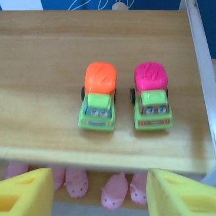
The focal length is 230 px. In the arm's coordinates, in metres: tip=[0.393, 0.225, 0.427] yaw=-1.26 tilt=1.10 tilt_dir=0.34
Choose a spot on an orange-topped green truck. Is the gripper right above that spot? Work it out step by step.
Orange-topped green truck: at (99, 96)
Spot straight below the gripper: (105, 213)
Error right in the picture: about -0.003 m
Error up in the picture: about 0.078 m
Picture right, in the arm's axes = (cos(yaw), sin(yaw)) = (cos(-1.26), sin(-1.26)) = (0.306, -0.952)
Picture up, in the arm's axes = (-sin(yaw), cos(yaw)) = (0.952, 0.306)
Move = error right * picture right + error up * picture up = -0.003 * (0.306, -0.952) + 0.078 * (0.952, 0.306) = (0.073, 0.027) m
New position = tip + move = (0.393, 0.225) + (0.073, 0.027) = (0.466, 0.252) m
Length of the move = sqrt(0.073^2 + 0.027^2) = 0.078 m
Lined up (within 0.02 m)? 0.078 >= 0.02, so no
